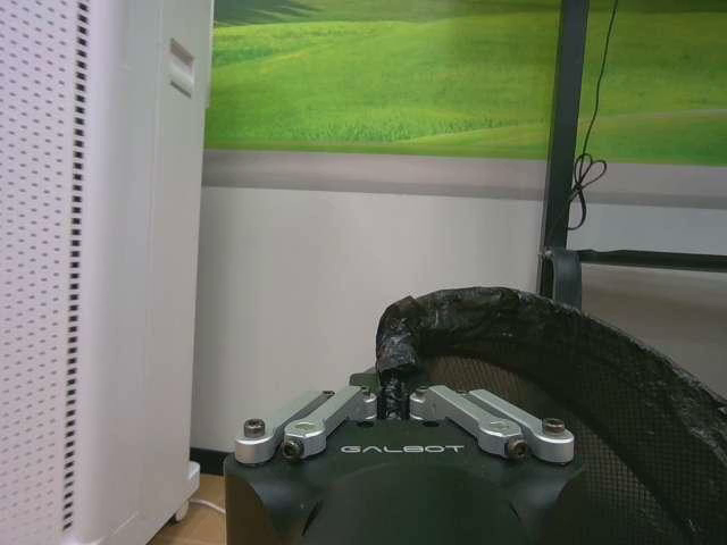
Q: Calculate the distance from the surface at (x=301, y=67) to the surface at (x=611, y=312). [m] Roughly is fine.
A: 0.86 m
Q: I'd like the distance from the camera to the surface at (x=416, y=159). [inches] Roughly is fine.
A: 38 in
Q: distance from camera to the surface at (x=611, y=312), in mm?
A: 933 mm
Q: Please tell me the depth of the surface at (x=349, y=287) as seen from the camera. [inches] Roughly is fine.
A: 40 in
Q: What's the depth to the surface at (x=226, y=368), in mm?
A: 1059 mm
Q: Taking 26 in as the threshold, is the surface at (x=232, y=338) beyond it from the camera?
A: yes
